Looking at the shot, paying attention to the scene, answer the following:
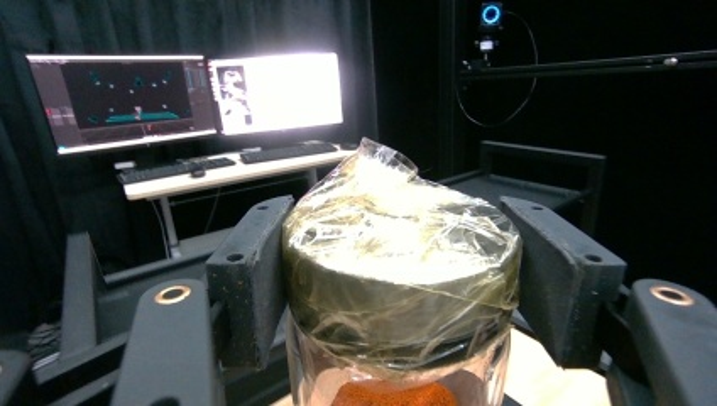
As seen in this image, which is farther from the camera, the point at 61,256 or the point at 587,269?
the point at 61,256

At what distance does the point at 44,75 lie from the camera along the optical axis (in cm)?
145.3

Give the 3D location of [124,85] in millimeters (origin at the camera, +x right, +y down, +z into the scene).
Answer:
(-1047, -529, 1631)

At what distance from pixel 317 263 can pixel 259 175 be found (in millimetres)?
1613

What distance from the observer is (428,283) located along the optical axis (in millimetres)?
67

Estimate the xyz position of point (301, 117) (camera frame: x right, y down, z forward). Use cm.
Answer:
(-31.5, -48.0, 205.2)

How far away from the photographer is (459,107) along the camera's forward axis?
147.2cm

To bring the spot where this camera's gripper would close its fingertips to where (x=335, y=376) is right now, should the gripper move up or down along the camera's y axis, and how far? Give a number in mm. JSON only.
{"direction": "down", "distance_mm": 29}

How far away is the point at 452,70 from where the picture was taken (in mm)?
1411

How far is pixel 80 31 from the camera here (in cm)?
166.0

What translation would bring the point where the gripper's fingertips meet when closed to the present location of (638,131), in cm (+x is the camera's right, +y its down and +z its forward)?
(79.9, -21.7, 93.8)

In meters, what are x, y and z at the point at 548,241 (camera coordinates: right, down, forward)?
(0.041, 0.008, 0.079)

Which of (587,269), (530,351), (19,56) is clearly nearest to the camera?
(587,269)

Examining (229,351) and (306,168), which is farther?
(306,168)

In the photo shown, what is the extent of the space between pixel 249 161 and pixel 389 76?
75.7 centimetres

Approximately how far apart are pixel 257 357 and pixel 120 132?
1.931m

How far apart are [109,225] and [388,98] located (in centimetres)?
150.3

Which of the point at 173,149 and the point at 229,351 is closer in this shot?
the point at 229,351

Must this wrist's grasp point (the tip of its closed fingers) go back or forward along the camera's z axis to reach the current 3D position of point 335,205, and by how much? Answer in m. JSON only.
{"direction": "back", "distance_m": 0.024}

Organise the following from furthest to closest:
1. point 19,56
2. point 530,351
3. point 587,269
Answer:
point 19,56
point 530,351
point 587,269

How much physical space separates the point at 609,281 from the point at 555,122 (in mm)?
1356

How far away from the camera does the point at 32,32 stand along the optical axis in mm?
1577

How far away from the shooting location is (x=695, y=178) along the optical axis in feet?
3.169

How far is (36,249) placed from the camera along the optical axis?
170.8 cm

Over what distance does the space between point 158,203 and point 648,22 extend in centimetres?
199.9

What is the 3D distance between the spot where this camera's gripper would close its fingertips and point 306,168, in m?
1.647

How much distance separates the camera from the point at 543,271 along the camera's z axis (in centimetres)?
8.1
